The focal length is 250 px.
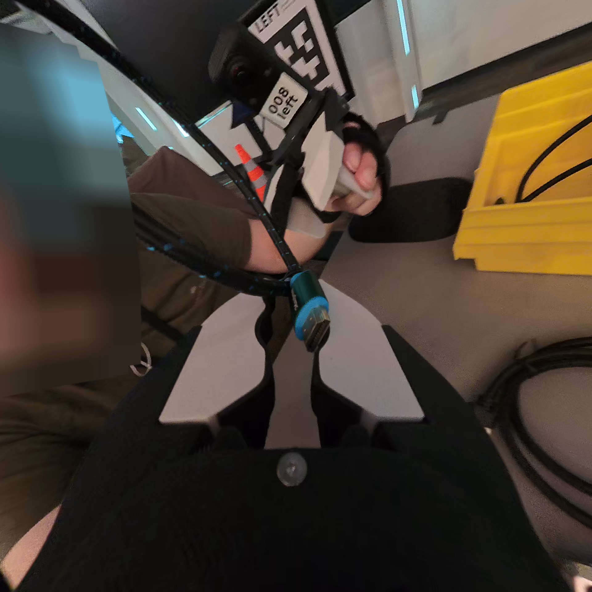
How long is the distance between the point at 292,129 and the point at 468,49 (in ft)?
9.032

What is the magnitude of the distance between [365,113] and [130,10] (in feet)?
6.116

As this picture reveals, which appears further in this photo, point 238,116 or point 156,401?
point 238,116

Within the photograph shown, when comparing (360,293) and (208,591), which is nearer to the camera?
(208,591)

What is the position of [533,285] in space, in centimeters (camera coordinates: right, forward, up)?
(24.4, 25.5, 1.1)

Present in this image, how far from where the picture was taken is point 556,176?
1.041 ft

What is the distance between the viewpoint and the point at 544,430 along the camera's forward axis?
0.631ft

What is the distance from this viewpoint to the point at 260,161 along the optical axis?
213.4 cm

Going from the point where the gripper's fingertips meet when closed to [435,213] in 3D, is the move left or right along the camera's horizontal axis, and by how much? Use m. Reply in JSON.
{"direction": "right", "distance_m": 0.205}

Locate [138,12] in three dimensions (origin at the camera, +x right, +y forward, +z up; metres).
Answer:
(-0.881, 1.388, 1.583)

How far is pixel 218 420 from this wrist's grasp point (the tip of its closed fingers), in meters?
0.092

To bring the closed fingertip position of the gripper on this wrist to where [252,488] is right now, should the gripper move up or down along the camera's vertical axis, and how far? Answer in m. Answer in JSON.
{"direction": "down", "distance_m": 0.044}

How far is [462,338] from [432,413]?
240 millimetres

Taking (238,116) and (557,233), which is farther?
(238,116)

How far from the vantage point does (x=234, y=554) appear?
0.131ft

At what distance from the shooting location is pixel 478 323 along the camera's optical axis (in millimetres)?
260

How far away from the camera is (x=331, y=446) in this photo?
0.259 metres

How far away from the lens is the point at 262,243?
452 mm

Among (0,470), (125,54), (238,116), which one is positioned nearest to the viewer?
(0,470)

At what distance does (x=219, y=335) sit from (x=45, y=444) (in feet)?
1.146

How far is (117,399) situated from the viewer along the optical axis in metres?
0.337

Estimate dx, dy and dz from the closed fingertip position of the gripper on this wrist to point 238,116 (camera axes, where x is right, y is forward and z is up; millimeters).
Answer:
(-355, 1395, 1105)

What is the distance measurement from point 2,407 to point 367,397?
40.7cm

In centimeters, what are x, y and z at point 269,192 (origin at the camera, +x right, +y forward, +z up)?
(-2.3, 21.7, 9.1)

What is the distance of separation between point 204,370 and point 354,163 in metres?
0.187

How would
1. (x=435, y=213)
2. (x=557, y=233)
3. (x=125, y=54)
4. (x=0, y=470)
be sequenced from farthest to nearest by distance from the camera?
(x=125, y=54) > (x=435, y=213) > (x=0, y=470) > (x=557, y=233)

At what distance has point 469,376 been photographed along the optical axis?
0.237 metres
